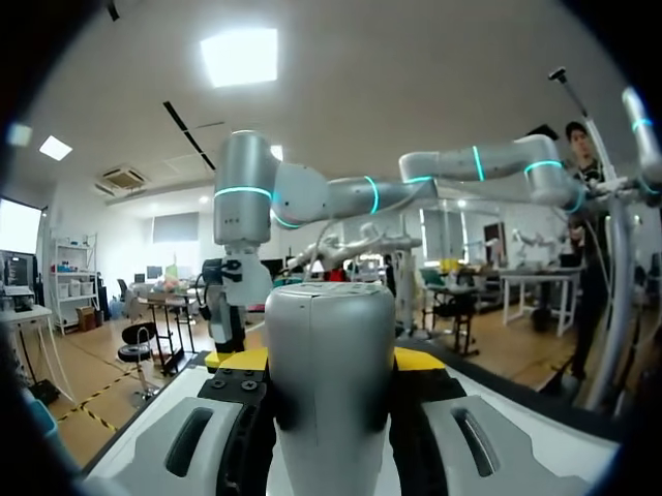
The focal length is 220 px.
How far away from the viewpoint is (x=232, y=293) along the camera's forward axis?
29.9cm

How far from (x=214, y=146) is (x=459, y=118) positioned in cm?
317.5

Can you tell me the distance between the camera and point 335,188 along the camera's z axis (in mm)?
463

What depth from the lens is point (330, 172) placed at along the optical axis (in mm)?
3684

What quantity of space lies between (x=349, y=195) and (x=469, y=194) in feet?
16.34

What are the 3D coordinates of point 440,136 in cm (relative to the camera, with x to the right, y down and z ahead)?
(141.8, -162.9, 243.4)

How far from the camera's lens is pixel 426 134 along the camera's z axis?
96.08 inches

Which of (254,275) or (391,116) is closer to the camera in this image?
(254,275)

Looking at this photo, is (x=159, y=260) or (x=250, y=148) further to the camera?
(x=159, y=260)

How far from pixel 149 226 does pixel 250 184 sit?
5.39 meters

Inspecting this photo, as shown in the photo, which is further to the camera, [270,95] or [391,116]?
[391,116]

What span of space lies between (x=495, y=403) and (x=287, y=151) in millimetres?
3314

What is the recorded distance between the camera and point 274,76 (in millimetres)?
1361

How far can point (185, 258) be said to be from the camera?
152.60 inches

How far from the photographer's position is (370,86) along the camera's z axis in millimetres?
1629

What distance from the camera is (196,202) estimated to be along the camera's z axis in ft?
12.43

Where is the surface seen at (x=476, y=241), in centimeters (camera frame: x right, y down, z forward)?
(319.5, -33.4, 427.2)
